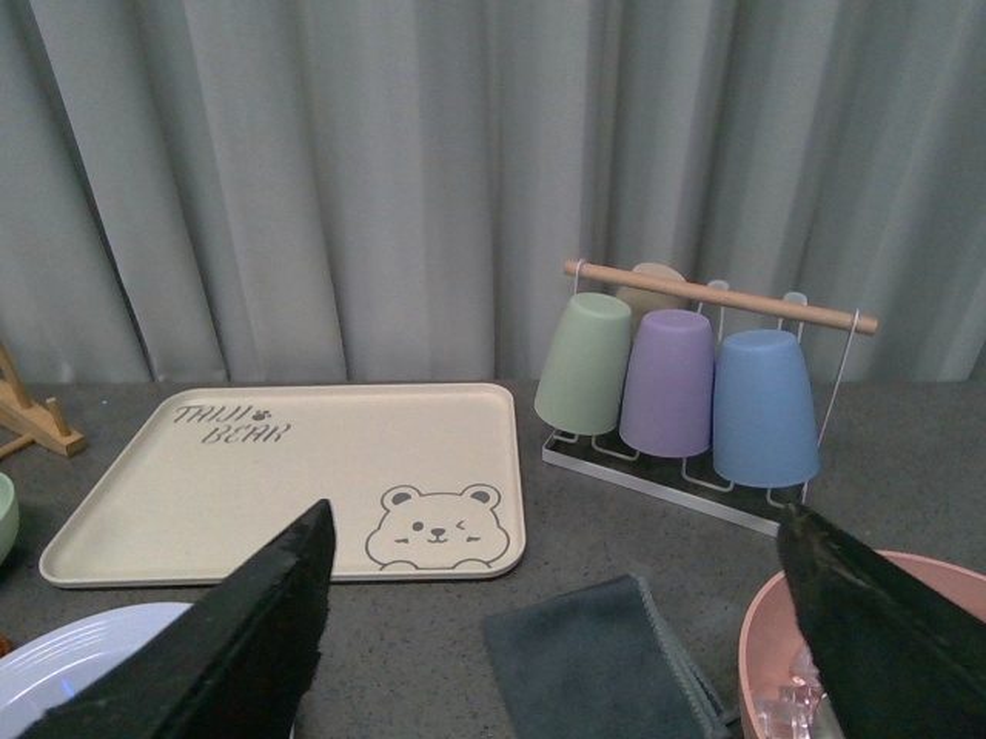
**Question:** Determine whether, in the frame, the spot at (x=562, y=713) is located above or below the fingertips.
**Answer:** below

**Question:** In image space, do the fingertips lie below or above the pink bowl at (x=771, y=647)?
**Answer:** above

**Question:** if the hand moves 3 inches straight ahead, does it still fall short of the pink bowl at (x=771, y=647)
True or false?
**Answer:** true

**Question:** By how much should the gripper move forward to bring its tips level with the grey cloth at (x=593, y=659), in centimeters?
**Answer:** 17.5 centimeters

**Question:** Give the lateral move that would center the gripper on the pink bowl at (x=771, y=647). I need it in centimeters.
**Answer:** 14.9 centimeters right

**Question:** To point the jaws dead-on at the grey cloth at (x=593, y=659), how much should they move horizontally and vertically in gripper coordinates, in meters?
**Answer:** 0.056 meters right and 0.287 meters down

